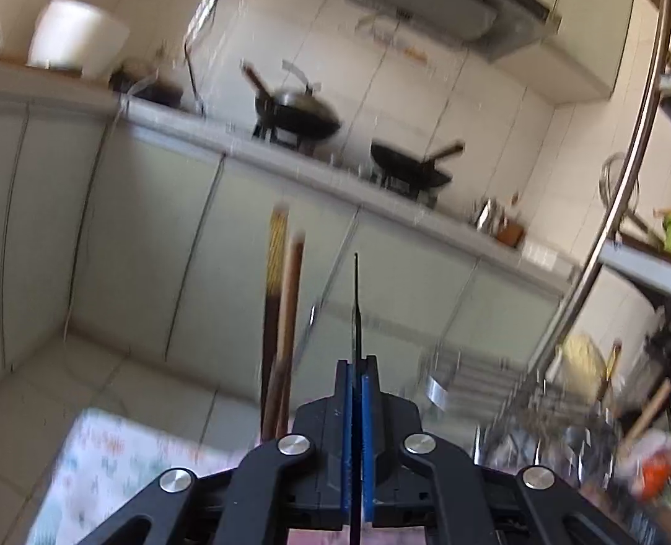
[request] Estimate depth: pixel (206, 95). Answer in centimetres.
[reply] That's 137.2 centimetres.
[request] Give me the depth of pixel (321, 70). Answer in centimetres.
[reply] Roughly 138.3 centimetres.
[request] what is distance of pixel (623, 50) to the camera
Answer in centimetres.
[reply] Somewhere near 102.3 centimetres.
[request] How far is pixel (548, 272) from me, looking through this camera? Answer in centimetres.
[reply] I'd say 109.0 centimetres.
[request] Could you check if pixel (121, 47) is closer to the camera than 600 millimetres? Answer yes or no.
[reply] No.
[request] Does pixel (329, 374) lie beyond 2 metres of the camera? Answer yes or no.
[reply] No.
